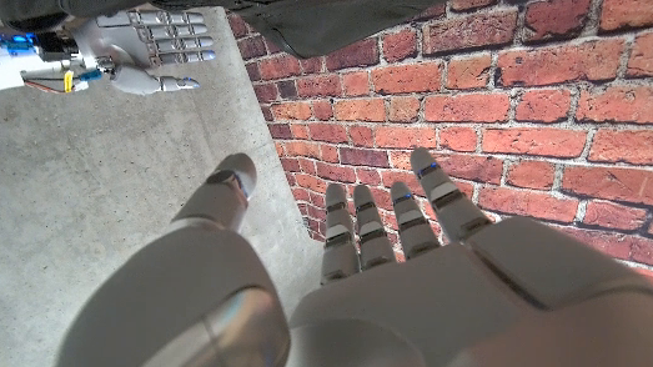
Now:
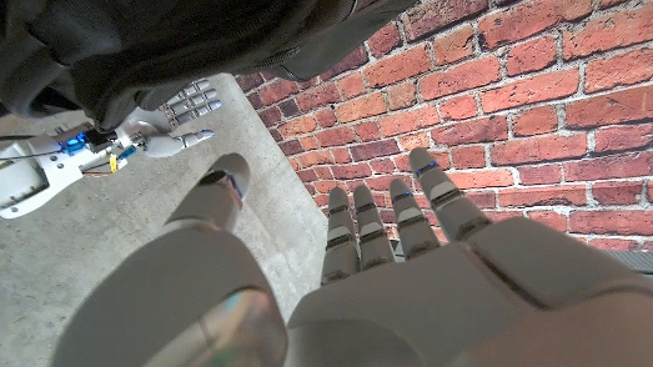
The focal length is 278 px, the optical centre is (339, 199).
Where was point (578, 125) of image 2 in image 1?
[573, 191]
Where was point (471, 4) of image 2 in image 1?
[496, 33]
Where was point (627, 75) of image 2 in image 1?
[633, 154]
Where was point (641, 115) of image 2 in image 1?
[636, 199]
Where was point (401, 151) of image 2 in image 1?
[390, 167]
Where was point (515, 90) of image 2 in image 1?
[518, 136]
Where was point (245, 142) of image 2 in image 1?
[233, 112]
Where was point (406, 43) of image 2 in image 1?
[421, 55]
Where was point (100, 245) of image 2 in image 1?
[37, 175]
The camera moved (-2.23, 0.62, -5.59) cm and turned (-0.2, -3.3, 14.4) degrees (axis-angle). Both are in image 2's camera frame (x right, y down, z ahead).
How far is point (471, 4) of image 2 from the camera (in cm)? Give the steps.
Same point in image 1: (496, 33)
Lens distortion: small, but non-square pixels can throw off triangulation
Estimated depth ≈ 57.3 cm
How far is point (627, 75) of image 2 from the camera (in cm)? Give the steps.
Same point in image 1: (633, 154)
Lens distortion: small, but non-square pixels can throw off triangulation
Estimated depth ≈ 52.0 cm
